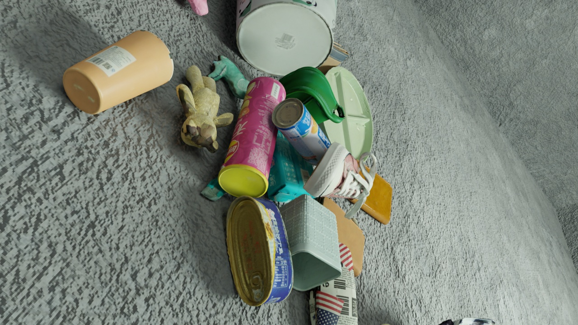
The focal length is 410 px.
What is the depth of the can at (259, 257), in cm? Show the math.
Edge pixels: (248, 196), (267, 303)
Physical span ~ 14.9 cm
Span in the image = sqrt((267 - 248)**2 + (303 - 196)**2) = 109 px
Distance from the camera = focal length * physical span / span in the image = 410 * 14.9 / 109 = 56.0 cm
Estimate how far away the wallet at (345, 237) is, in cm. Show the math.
Edge pixels: (322, 197), (358, 275)
Physical span ~ 15.9 cm
Span in the image = sqrt((358 - 322)**2 + (275 - 197)**2) = 86 px
Distance from the camera = focal length * physical span / span in the image = 410 * 15.9 / 86 = 75.8 cm
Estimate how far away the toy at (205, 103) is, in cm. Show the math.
Edge pixels: (196, 65), (196, 147)
Physical span ~ 12.3 cm
Span in the image = 147 - 65 = 82 px
Distance from the camera = focal length * physical span / span in the image = 410 * 12.3 / 82 = 61.5 cm
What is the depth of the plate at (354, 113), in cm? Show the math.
Edge pixels: (336, 66), (357, 159)
Physical span ~ 21.7 cm
Span in the image = sqrt((357 - 336)**2 + (159 - 66)**2) = 95 px
Distance from the camera = focal length * physical span / span in the image = 410 * 21.7 / 95 = 93.7 cm
